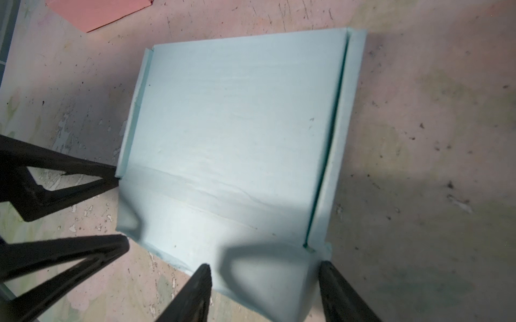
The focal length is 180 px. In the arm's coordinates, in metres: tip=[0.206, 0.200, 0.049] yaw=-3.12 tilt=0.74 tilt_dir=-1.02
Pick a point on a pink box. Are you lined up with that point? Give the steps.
Pink box: pixel (90, 14)
Spot straight below the gripper: (260, 272)
Gap right in the picture ≈ -0.250 m
Gap up in the picture ≈ 0.265 m
Picture right, in the arm's axes = (cos(yaw), sin(yaw)) = (cos(-3.12), sin(-3.12)) = (-1.000, -0.022)
Picture up, in the arm's axes = (-sin(yaw), cos(yaw)) = (0.022, -1.000)
Move = gap right * picture right + gap up * picture up = -0.250 * (-1.000, -0.022) + 0.265 * (0.022, -1.000) = (0.256, -0.260) m
Goal = tip + move = (0.206, 0.200) + (0.256, -0.260) = (0.462, -0.060) m
Distance to move = sqrt(0.256^2 + (-0.260)^2) = 0.365 m
Lined up (within 0.02 m)? 0.365 >= 0.02, so no
